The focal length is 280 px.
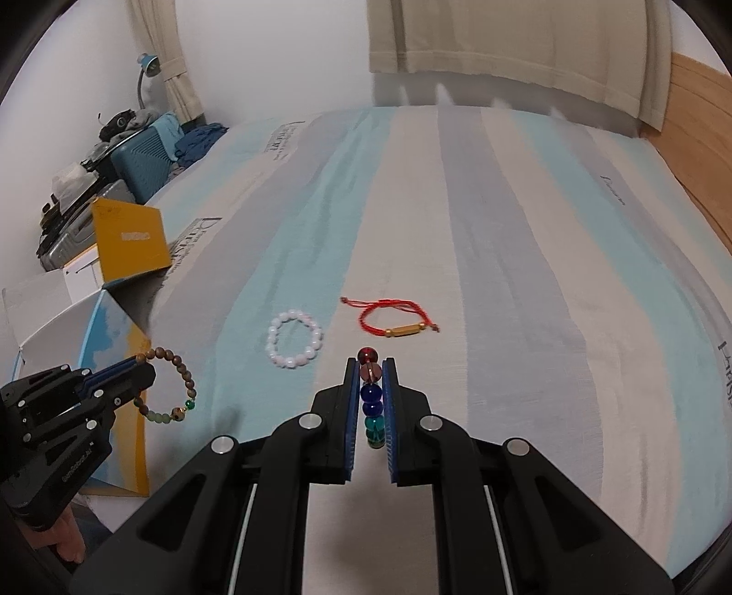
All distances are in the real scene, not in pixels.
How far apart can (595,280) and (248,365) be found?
0.472m

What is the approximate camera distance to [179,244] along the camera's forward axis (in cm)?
48.8

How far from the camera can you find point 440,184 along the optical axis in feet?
1.705

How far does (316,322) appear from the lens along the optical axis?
0.315m

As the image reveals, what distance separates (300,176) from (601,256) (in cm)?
64.6

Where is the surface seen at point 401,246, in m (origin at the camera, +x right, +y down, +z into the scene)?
(0.040, -0.074, 0.398)

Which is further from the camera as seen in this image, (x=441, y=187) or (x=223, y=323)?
(x=441, y=187)

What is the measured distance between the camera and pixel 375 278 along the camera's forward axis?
35.7 cm

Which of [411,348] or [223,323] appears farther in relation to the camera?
[223,323]

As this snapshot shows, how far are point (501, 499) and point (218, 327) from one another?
359 millimetres

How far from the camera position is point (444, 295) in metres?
0.326

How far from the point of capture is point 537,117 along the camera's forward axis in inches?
29.15

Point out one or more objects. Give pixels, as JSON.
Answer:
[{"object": "multicoloured glass bead bracelet", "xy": [371, 398]}, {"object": "white bead bracelet", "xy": [295, 338]}, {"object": "red cord bracelet", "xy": [394, 315]}]

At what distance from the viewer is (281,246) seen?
1.398 feet

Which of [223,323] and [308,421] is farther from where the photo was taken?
[223,323]

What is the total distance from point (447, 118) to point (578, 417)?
0.891 m

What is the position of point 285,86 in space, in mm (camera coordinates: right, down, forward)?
(-359, -861, 867)

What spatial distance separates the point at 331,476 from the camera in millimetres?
61
